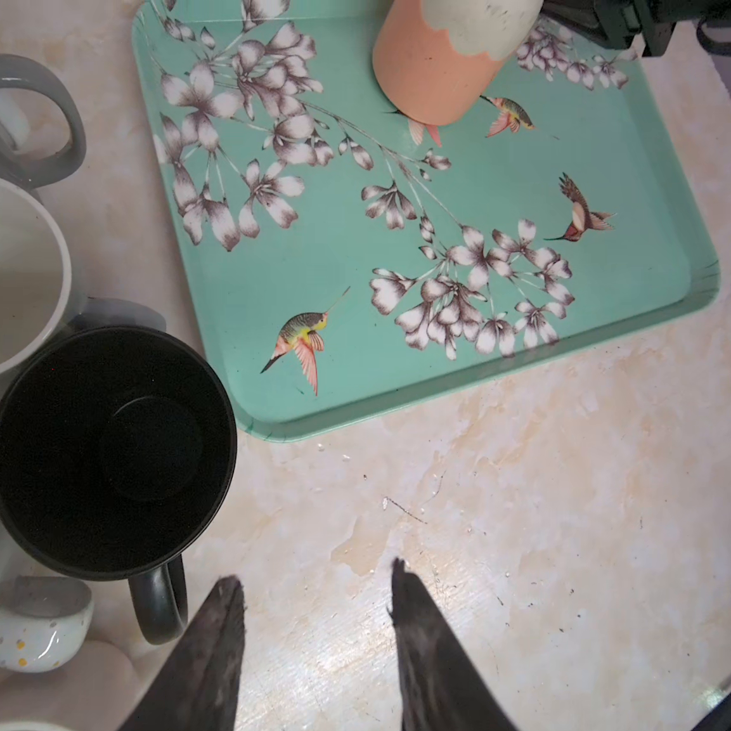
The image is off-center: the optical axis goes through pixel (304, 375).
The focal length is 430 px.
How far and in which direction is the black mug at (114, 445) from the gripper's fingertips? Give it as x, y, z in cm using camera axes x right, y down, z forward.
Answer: (-11.8, -0.6, 15.6)
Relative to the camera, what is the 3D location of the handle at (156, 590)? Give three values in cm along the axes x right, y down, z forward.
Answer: (-6.1, 8.2, 16.5)
